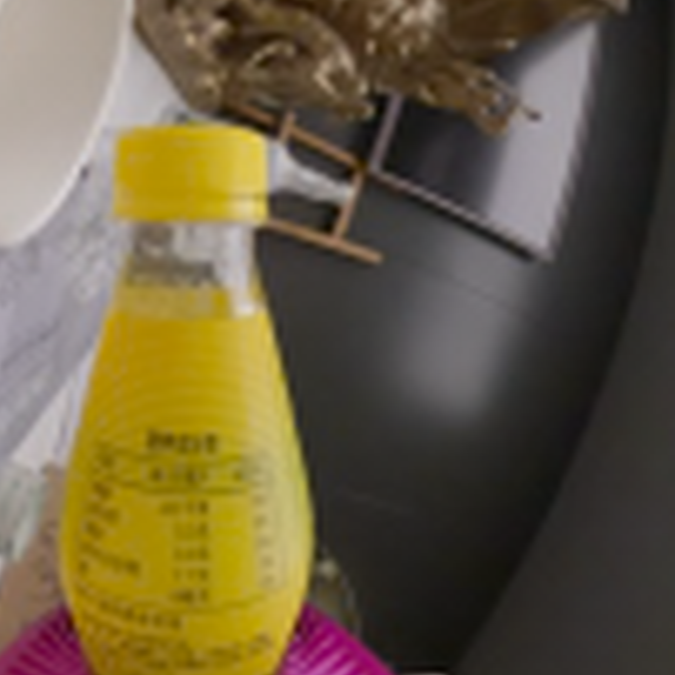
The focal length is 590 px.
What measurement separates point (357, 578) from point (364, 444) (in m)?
0.683

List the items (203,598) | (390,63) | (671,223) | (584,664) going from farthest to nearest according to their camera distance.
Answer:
(671,223) > (584,664) > (390,63) > (203,598)

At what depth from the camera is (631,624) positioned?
6.488ft

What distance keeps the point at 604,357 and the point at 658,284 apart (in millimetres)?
472

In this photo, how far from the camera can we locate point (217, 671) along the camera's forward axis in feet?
0.321

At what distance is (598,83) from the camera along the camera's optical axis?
2.548 meters

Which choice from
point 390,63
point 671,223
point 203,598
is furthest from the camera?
point 671,223

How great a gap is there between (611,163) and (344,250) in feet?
4.954

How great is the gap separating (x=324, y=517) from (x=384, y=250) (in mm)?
1205

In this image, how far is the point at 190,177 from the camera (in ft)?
0.309

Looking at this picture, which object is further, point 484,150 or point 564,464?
point 564,464

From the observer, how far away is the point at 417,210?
8.060 ft

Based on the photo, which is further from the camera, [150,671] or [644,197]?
[644,197]

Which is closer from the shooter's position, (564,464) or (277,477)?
(277,477)

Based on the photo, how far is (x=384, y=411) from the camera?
8.375 ft

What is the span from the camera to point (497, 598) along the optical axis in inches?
112.03

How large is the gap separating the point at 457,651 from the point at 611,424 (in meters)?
1.457

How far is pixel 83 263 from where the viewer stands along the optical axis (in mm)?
494

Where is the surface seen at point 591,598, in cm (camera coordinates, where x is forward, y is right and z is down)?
(227.0, 122.6, 111.4)

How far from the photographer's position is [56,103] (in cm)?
14.6

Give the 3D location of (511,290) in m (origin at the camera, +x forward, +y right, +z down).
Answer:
(2.589, 0.804, -0.216)

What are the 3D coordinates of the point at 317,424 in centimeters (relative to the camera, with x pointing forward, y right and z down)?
(250.4, -8.0, 37.0)

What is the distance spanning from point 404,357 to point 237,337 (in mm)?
2455
